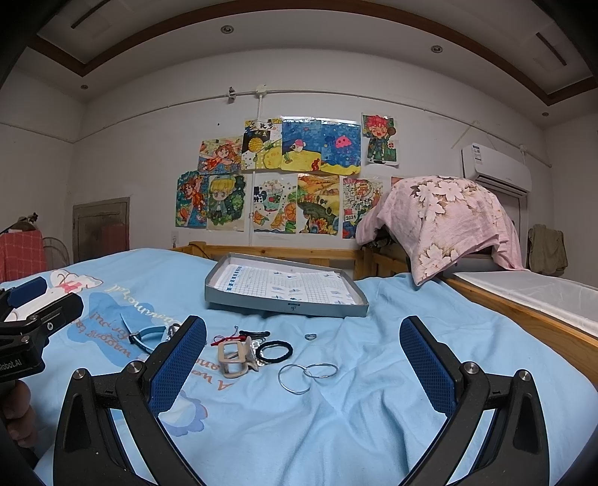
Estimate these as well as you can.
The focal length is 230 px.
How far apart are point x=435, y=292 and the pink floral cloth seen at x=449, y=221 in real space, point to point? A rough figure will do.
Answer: 0.23 m.
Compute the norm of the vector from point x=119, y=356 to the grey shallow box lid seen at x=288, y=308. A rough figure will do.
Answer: 0.32 m.
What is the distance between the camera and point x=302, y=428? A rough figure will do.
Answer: 0.17 m.
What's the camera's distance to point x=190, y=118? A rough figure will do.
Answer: 1.29 m.
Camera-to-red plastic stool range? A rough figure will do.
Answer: Not in this picture.
